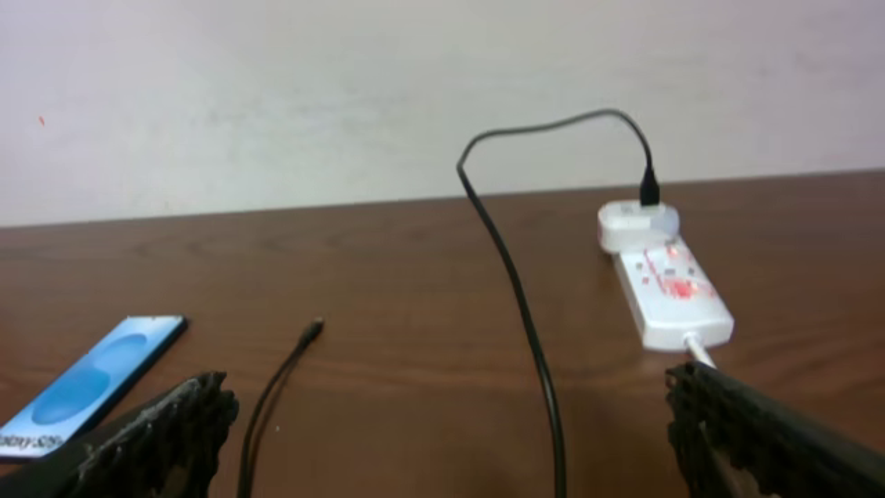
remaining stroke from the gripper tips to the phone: 204 mm
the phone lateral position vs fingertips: 295 mm left
